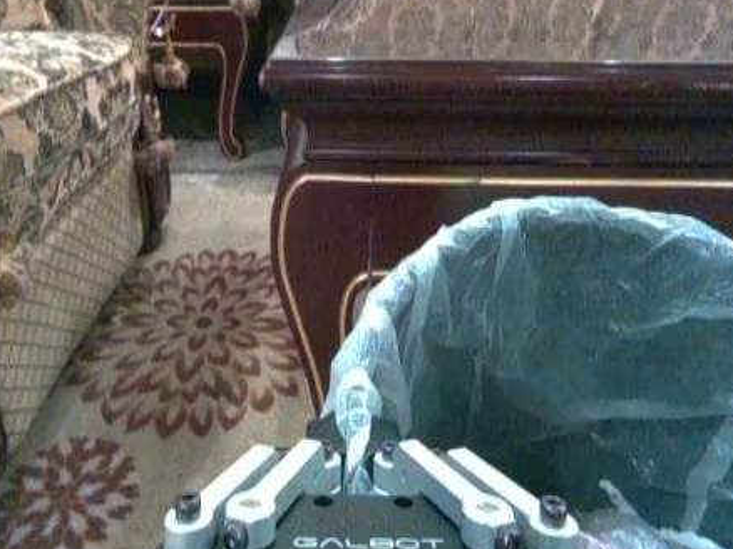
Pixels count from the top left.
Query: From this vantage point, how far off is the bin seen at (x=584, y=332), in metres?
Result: 0.261
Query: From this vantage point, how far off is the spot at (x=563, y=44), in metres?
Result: 0.653
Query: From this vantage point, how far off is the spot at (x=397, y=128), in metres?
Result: 0.615
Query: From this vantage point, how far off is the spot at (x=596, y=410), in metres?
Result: 0.269
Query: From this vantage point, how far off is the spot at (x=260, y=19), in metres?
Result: 1.759
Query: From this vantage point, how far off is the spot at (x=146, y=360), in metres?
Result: 1.090
